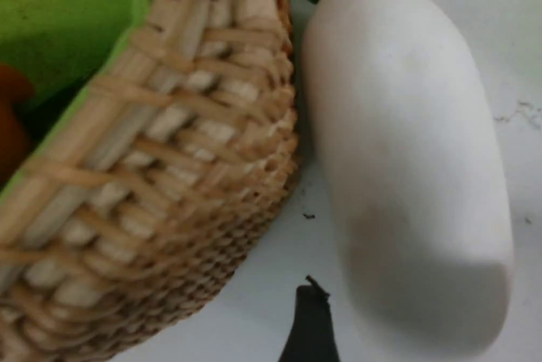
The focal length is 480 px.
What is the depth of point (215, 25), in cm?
7.0
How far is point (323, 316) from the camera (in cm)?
9.6
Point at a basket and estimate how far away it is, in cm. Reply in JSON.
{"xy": [148, 188], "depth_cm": 7.2}
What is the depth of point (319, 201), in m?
0.180
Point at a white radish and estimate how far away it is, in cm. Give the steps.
Position in the image: (406, 188)
Edges: (332, 204), (504, 170)
Size in pixels = √((504 − 332)² + (204 − 170)²) = 175 px
Physical size ≈ 4.6 cm
Distance = focal length × physical size ÷ size in pixels = 480 × 4.6 ÷ 175 = 12.6 cm
